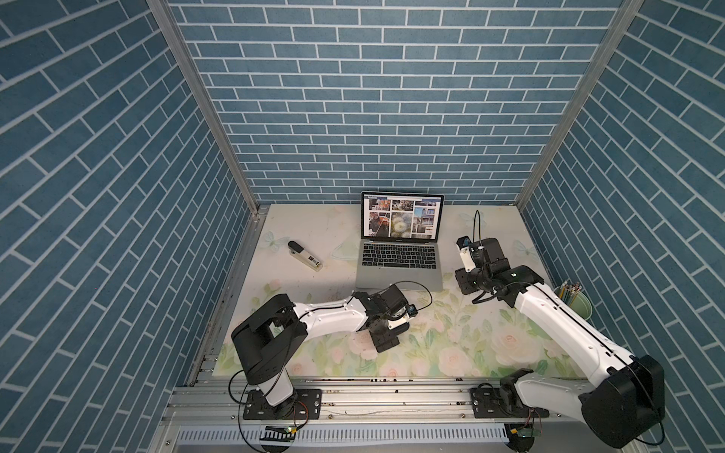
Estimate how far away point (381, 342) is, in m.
0.766
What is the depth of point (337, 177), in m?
1.145
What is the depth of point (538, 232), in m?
1.148
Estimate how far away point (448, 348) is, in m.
0.850
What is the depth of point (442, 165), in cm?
110.2
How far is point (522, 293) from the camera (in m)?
0.540
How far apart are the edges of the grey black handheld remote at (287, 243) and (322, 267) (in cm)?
15.9
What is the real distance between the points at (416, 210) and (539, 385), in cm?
62.8
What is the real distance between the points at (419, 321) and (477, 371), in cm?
21.3
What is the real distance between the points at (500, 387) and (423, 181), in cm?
76.6
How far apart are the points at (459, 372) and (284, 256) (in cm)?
71.9
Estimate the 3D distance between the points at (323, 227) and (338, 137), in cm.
36.5
